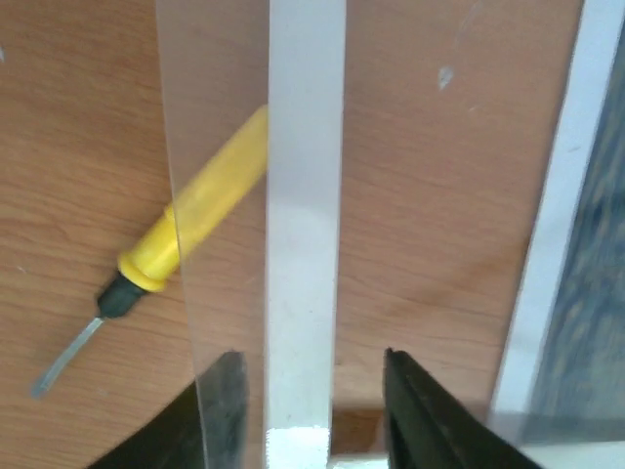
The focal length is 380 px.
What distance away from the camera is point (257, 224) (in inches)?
5.18

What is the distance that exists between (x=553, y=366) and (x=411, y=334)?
0.068m

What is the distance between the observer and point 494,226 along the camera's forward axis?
0.512 ft

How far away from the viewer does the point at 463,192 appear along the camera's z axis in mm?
153

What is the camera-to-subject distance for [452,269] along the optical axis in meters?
0.159

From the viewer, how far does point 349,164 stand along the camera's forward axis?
14.8 cm

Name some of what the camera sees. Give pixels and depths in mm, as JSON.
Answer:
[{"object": "thin metal blade", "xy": [66, 359], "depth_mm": 158}]

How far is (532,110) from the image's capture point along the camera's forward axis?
0.485 ft

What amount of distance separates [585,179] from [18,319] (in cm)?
23.8

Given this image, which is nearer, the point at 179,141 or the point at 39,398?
the point at 179,141

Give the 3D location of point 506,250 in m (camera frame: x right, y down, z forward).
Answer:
(0.082, 0.006, 0.158)

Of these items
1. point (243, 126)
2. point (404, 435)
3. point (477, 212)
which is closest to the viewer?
point (404, 435)

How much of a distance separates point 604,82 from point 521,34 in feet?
0.126

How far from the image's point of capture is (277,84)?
0.416ft

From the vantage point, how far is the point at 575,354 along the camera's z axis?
0.555 ft

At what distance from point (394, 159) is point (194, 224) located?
7.9 cm

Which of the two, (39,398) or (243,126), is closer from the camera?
(243,126)

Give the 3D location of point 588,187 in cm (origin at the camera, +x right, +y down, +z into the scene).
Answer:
(11.4, -2.0, 15.4)
